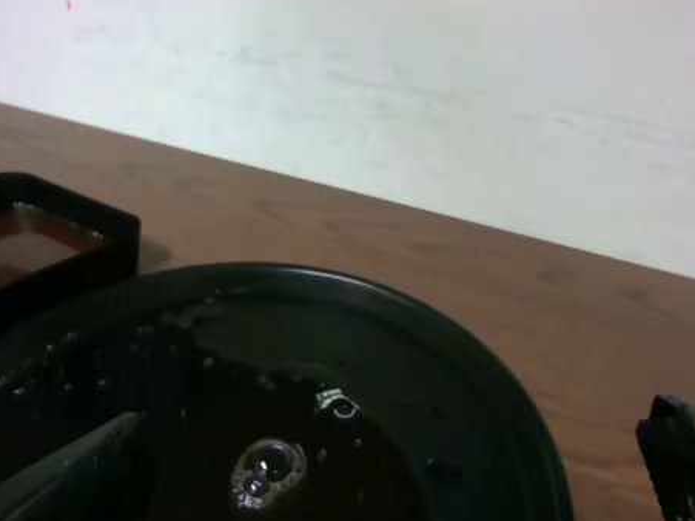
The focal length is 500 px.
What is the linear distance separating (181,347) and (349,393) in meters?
0.124

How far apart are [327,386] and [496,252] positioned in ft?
0.965

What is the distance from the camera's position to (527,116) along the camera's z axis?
53.4cm

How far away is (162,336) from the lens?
1.204 ft

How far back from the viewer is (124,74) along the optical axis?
0.703m

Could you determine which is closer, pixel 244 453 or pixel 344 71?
pixel 244 453

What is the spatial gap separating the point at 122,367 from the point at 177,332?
0.047 meters

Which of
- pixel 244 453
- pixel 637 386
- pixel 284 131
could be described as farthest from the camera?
pixel 284 131

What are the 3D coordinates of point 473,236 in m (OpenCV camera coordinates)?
(0.148, -0.028, 0.576)

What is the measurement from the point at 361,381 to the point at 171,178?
1.326ft

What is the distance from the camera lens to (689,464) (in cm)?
7.7

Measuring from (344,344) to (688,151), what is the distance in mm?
422

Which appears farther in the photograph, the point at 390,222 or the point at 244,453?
the point at 390,222

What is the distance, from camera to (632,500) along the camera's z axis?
0.285m

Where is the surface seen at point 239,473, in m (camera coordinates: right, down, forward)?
(-0.058, 0.116, 0.276)

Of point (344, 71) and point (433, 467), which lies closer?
point (433, 467)

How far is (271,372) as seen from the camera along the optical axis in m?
0.346

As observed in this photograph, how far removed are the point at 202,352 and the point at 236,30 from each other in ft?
1.386

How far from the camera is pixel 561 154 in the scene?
54.2 centimetres

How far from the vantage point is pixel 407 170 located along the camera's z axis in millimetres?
606

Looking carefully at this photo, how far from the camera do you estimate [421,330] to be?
393mm

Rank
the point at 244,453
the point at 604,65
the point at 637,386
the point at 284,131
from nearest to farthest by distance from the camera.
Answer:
1. the point at 244,453
2. the point at 637,386
3. the point at 604,65
4. the point at 284,131

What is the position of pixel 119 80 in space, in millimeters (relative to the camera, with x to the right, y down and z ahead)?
(-312, -247, 710)
